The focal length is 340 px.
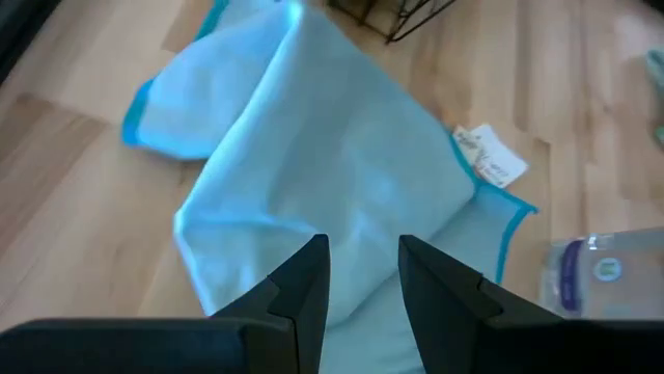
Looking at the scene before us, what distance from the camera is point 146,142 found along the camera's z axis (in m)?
0.163

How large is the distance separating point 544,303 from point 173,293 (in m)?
0.247

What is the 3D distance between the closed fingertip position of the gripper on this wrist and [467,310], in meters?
0.050

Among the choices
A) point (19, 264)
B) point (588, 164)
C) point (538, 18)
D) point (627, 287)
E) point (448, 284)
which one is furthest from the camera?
point (538, 18)

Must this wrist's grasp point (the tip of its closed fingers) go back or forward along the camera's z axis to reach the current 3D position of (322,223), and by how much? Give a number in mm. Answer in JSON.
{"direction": "forward", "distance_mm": 70}

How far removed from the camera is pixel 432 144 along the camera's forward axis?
0.221 metres

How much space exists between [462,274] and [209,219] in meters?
0.124

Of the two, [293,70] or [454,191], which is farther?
[454,191]

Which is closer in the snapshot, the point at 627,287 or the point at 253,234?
the point at 253,234

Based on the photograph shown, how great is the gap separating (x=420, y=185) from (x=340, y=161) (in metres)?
0.057

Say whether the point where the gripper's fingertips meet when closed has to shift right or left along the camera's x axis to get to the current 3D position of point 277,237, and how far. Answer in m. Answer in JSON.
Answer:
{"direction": "left", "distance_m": 0.039}

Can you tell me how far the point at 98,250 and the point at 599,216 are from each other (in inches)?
14.67

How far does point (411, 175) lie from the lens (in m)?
0.206

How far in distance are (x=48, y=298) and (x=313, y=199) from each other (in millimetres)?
128

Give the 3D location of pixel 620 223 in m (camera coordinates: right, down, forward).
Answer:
(0.260, 0.030, 0.301)

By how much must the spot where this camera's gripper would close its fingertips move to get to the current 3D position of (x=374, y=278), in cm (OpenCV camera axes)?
(1.1, 2.9, 7.3)

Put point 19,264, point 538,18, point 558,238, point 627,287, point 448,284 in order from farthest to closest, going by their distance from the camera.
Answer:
point 538,18 > point 558,238 > point 627,287 > point 19,264 > point 448,284

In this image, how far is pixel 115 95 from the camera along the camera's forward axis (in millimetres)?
180

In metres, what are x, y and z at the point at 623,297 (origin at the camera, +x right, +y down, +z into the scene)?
(0.171, 0.064, 0.198)

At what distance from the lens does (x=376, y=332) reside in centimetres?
18.2

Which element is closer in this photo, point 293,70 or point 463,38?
point 293,70

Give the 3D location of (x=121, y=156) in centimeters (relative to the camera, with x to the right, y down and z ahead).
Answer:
(-11.1, -1.8, 17.4)

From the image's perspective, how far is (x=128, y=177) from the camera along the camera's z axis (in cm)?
17.3

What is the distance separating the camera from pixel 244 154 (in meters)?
0.154

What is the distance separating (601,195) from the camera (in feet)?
0.993

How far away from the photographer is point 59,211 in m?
0.158

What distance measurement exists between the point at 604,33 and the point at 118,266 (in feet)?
1.710
